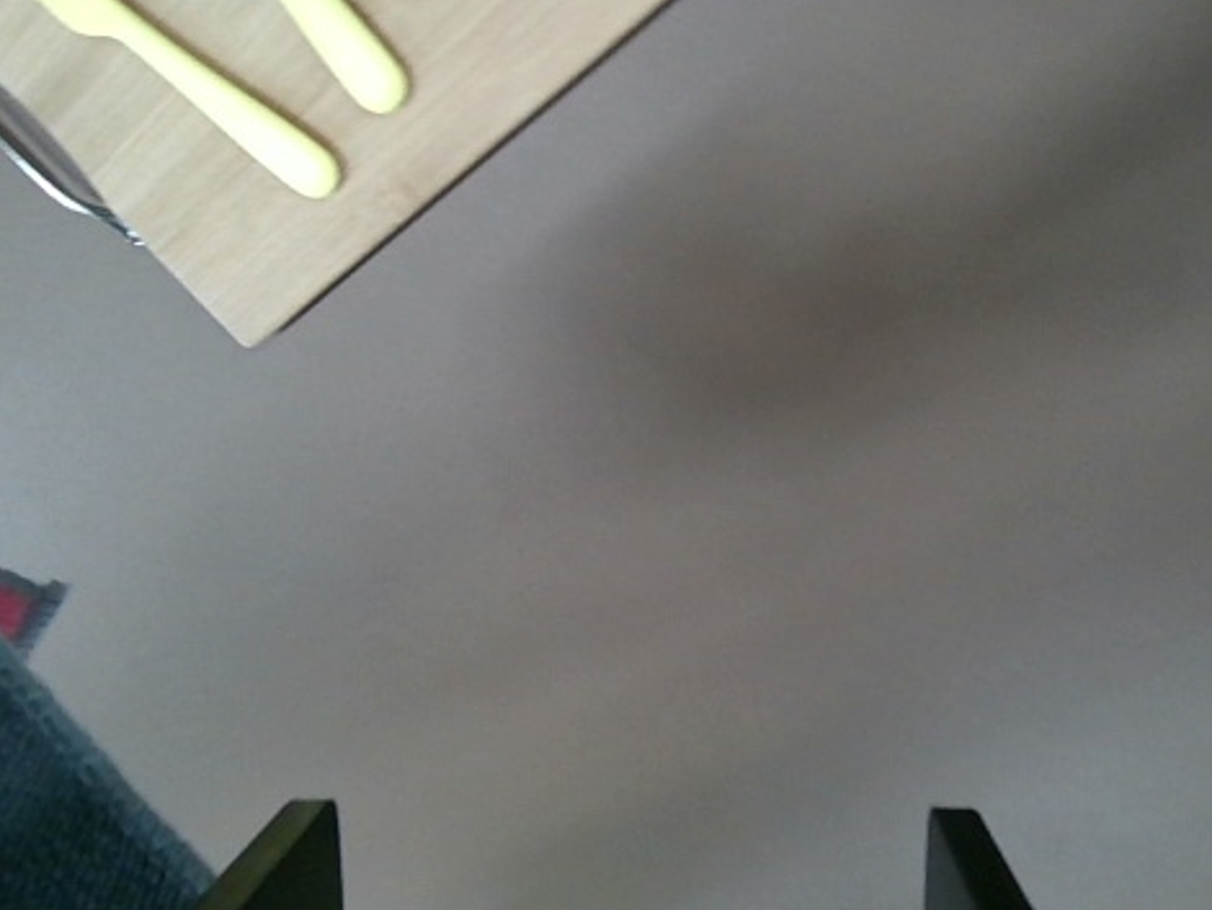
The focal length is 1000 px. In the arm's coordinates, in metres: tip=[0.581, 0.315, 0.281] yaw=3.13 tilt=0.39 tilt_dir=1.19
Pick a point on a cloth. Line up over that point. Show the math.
Cloth: at (16, 844)
Spot straight below the gripper: (775, 292)
Offset right in the image ~ -0.131 m
Offset up in the image ~ -0.031 m
Image right, in the arm's axes = (cos(yaw), sin(yaw)) = (cos(3.13), sin(3.13)) = (-1.000, 0.012)
Image up, in the arm's axes = (-sin(yaw), cos(yaw)) = (-0.012, -1.000)
Move = offset right * image right + offset up * image up = -0.131 * (-1.000, 0.012) + (-0.031) * (-0.012, -1.000) = (0.131, 0.029) m
Target = tip + move = (0.581, 0.315) + (0.131, 0.029) = (0.712, 0.344) m
Distance to move = sqrt(0.131**2 + 0.029**2) = 0.134 m
Lined up before the move (within 0.02 m)? 0.134 >= 0.02, so no
